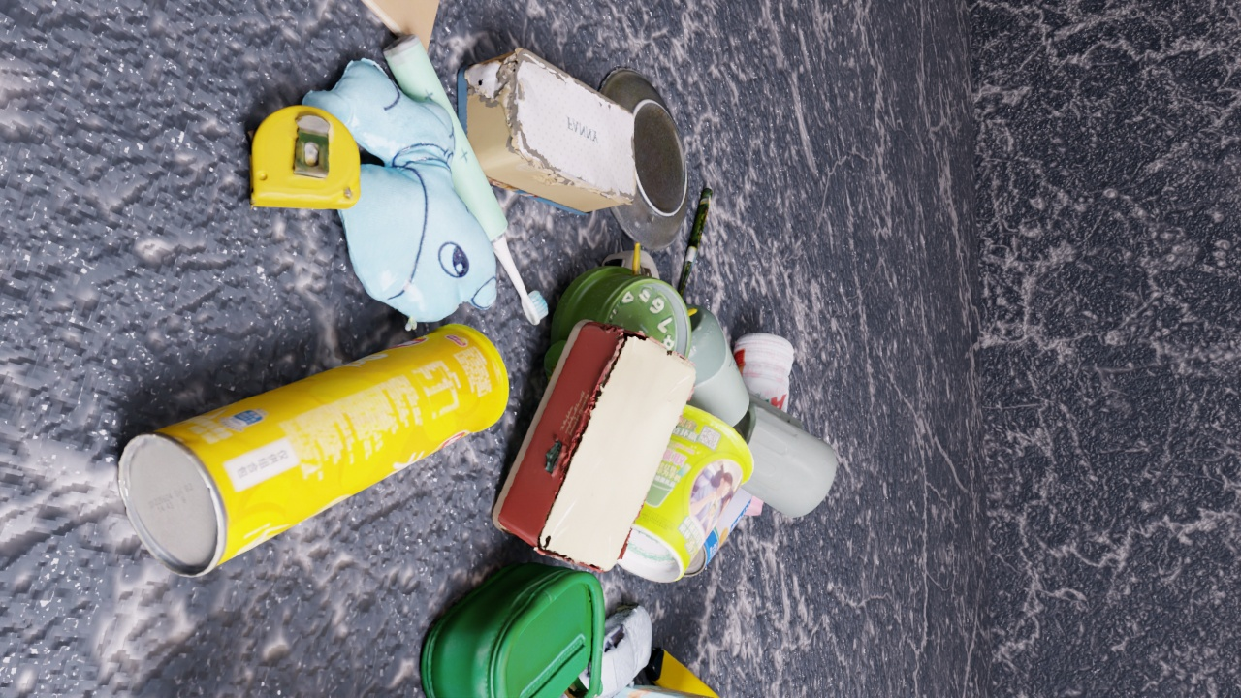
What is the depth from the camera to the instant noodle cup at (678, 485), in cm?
76.2
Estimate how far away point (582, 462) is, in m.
0.603
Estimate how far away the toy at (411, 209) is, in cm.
55.4
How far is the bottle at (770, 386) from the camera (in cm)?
98.2
